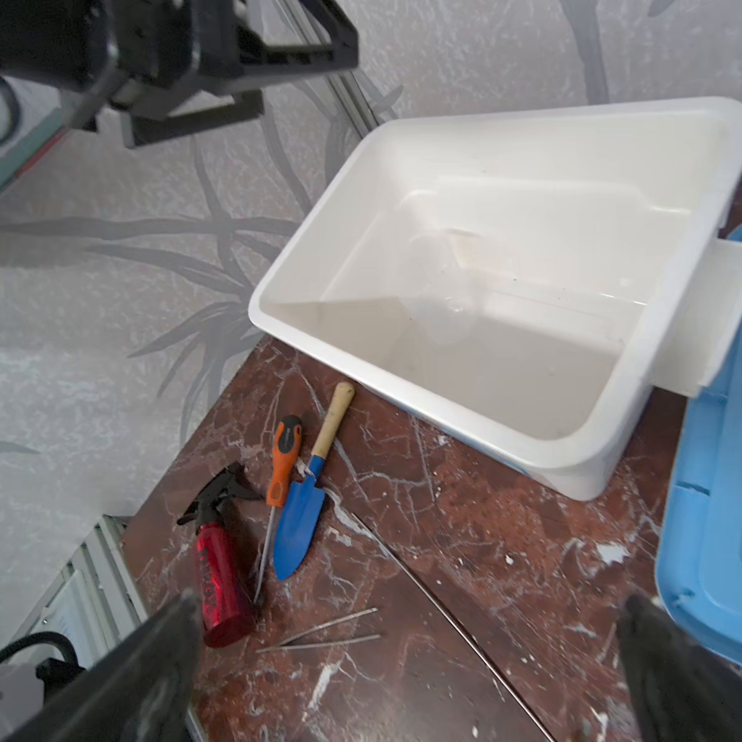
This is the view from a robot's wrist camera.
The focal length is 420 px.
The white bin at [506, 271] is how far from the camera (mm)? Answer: Around 476 mm.
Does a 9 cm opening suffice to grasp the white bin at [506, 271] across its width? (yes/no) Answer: No.
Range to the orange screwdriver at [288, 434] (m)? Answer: Around 0.496 m.
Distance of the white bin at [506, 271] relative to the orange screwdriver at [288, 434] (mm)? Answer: Around 309 mm.
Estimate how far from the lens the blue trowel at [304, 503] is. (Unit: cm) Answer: Around 45.9 cm.
